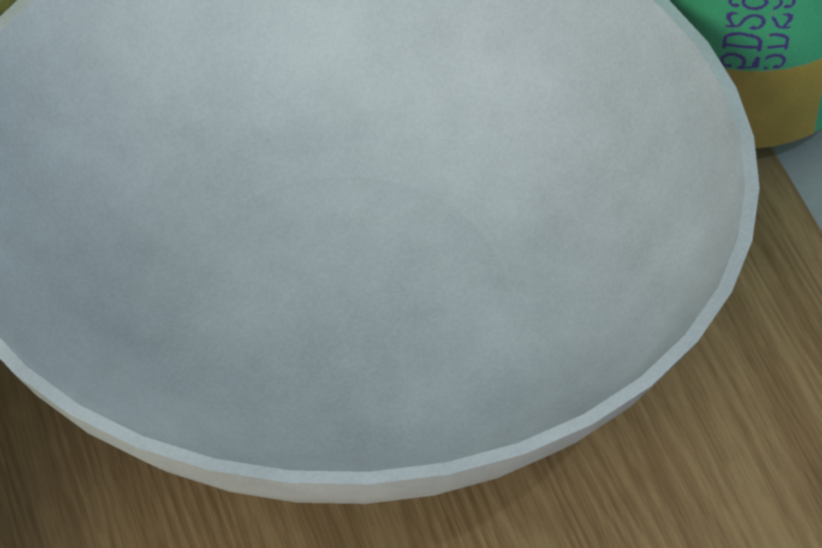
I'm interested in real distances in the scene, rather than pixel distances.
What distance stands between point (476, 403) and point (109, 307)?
86 millimetres

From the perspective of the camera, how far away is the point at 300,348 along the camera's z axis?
577 millimetres

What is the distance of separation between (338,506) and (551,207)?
9.5cm

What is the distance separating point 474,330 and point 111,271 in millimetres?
84

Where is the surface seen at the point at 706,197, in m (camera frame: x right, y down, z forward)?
(0.065, -0.017, 0.567)

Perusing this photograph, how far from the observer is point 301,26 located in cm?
62.1

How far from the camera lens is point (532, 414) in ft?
1.821

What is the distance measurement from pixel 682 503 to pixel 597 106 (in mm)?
102

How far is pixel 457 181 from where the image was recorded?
24.09 inches

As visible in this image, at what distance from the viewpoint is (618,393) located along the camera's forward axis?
51.1cm

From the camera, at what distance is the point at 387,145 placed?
0.619 metres

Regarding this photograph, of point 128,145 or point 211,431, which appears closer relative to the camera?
point 211,431

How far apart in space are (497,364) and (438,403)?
0.017 meters

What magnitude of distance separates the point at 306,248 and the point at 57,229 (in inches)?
2.28

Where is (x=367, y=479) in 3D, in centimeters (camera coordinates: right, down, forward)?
(-0.8, 4.0, 49.6)

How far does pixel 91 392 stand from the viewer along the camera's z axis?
0.547m

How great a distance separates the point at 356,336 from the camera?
58.0 centimetres

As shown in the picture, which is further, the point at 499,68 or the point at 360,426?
the point at 499,68

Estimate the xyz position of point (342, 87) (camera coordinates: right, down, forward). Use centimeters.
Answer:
(-1.7, -4.5, 62.2)

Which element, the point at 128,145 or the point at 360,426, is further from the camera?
the point at 128,145

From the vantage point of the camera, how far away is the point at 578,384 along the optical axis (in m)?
0.557
